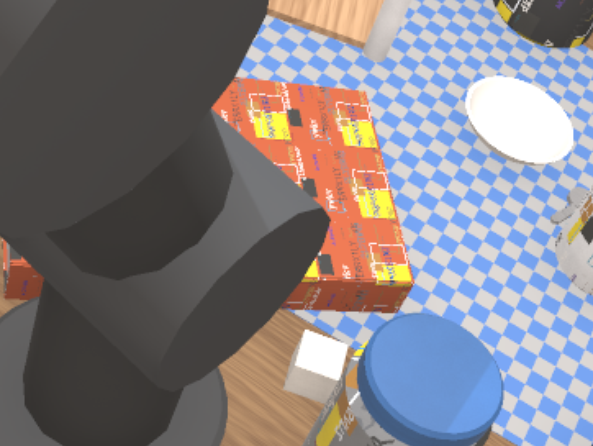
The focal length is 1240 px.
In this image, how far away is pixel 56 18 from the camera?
0.255 m

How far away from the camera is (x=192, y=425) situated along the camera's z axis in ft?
1.981

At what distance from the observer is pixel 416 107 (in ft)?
2.804

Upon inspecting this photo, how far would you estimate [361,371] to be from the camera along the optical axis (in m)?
0.528

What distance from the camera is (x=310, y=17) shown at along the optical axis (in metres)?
0.873

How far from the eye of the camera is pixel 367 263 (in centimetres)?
70.9

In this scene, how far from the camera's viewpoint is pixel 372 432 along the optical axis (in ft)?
1.717

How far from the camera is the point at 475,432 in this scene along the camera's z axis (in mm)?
517

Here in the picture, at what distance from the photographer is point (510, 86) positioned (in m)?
0.874
